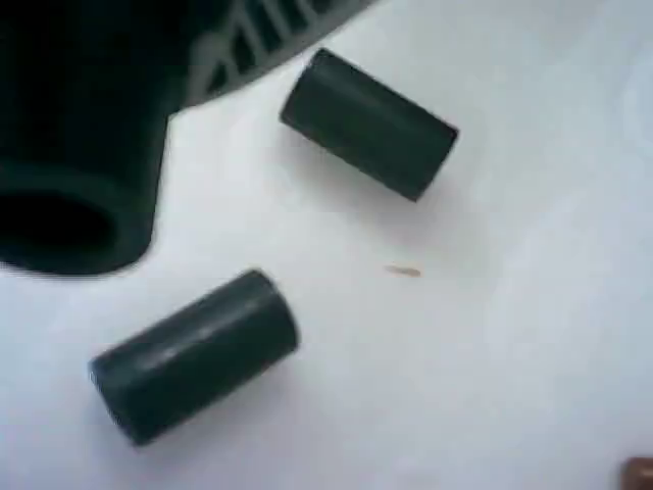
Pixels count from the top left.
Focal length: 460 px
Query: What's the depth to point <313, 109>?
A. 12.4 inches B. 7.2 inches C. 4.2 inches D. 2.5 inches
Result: B
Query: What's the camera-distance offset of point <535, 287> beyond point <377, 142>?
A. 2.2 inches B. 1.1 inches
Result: A
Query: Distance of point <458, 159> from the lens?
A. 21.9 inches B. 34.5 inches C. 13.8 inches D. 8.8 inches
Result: D
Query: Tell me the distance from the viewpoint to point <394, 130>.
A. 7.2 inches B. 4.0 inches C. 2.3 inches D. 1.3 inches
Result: A
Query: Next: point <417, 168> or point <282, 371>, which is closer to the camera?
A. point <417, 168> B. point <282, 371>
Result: A
